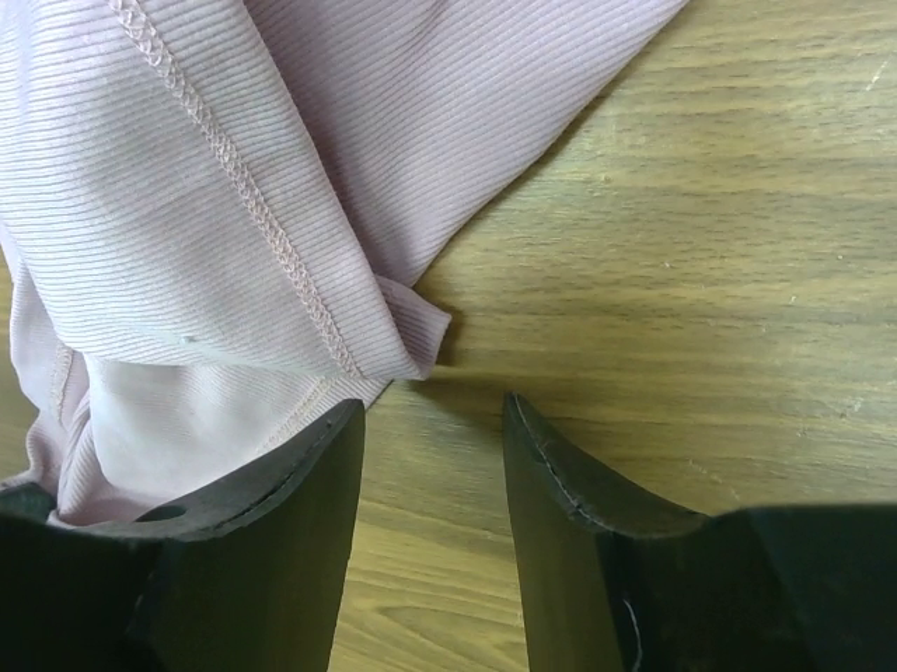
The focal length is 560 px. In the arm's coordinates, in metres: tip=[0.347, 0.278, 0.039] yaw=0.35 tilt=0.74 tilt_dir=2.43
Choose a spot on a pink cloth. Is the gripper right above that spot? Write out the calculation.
Pink cloth: pixel (234, 178)
Where the gripper would land: (445, 401)
Offset right in the image: about -0.030 m
Offset up in the image: about 0.060 m
Image right, in the arm's axes = (cos(yaw), sin(yaw)) = (cos(0.35), sin(0.35)) = (0.939, 0.343)
Image up, in the arm's axes = (-sin(yaw), cos(yaw)) = (-0.343, 0.939)
Move = offset right * image right + offset up * image up = -0.030 * (0.939, 0.343) + 0.060 * (-0.343, 0.939) = (-0.049, 0.046) m
New position = tip + move = (0.347, 0.278) + (-0.049, 0.046) = (0.298, 0.324) m
Distance to move = sqrt((-0.049)^2 + 0.046^2) = 0.067 m
Lined up (within 0.02 m)? 0.067 >= 0.02, so no
